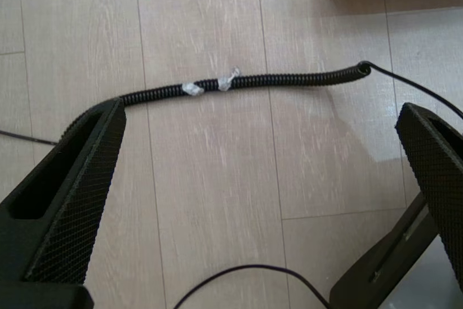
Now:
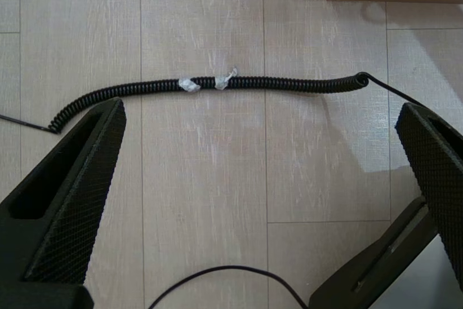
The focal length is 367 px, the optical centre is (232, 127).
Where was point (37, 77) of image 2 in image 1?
[45, 94]
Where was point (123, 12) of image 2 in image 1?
[122, 22]
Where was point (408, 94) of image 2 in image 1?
[413, 79]
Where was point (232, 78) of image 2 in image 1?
[235, 78]
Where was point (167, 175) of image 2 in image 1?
[178, 179]
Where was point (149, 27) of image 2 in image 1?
[149, 35]
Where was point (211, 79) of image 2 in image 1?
[214, 81]
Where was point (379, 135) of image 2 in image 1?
[387, 123]
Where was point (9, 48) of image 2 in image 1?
[16, 67]
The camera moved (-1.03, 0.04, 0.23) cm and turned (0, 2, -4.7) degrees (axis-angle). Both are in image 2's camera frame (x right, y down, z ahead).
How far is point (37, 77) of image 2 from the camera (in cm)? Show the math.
Same point in image 1: (45, 94)
Lens distortion: small
Corrected for the turn = (45, 94) rotated by (0, -2, 4.7) degrees = (32, 77)
Disparity in x = 32 - 37 = -5 px, too small to triangulate
Estimated depth ≈ 63.2 cm
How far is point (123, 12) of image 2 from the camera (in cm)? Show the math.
Same point in image 1: (122, 22)
Lens distortion: small
Corrected for the turn = (122, 22) rotated by (0, -2, 4.7) degrees = (117, 12)
Disparity in x = 117 - 123 = -6 px, too small to triangulate
Estimated depth ≈ 63.3 cm
